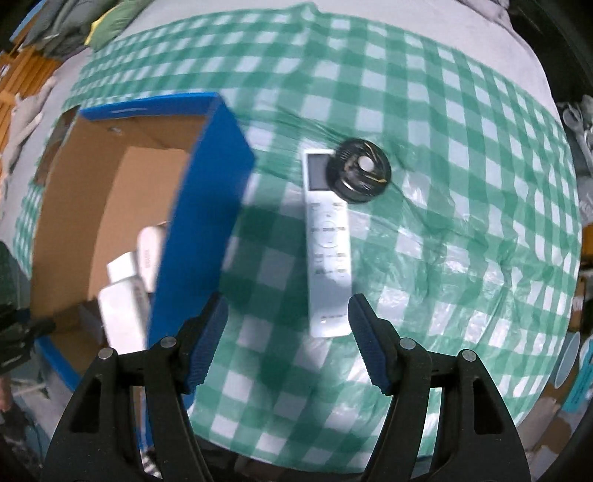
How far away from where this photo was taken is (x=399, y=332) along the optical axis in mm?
190

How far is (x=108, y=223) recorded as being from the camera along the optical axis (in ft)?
0.829

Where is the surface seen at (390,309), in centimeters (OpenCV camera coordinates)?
(9.9, 6.6, 19.6)

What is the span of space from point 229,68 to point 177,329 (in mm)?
324

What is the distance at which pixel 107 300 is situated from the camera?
178 mm

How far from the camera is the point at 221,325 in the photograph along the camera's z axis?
9.8 cm

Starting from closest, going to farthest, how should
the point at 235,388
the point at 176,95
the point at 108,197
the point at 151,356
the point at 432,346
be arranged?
the point at 151,356 → the point at 176,95 → the point at 432,346 → the point at 235,388 → the point at 108,197

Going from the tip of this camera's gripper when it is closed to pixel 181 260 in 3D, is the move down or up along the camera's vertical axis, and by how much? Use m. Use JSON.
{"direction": "up", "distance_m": 0.023}

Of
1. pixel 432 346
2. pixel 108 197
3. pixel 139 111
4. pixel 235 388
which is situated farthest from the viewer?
pixel 108 197

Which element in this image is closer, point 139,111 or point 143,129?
point 139,111

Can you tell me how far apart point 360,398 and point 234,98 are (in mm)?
369

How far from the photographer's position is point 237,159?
188 millimetres

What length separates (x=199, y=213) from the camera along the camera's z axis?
0.152 metres

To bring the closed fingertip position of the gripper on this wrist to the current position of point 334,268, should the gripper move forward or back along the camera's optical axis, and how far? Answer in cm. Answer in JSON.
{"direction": "forward", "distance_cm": 7.4}

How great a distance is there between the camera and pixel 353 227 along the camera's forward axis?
8.18 inches

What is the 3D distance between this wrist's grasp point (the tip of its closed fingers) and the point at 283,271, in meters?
0.088

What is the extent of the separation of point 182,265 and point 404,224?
19.5 cm

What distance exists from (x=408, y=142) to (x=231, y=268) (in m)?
0.228

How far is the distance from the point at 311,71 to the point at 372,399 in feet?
1.252

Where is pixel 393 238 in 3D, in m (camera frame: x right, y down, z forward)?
(0.100, -0.002, 0.200)

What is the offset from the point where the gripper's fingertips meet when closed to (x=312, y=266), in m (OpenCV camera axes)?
(0.022, -0.013, 0.075)

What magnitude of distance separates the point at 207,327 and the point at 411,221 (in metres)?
0.199

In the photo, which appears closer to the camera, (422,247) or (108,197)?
(422,247)

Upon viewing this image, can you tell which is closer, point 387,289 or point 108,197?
point 387,289

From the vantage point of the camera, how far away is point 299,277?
21.3 cm

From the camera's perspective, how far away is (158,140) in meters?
0.224

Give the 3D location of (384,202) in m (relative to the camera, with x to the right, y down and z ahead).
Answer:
(0.095, -0.037, 0.207)
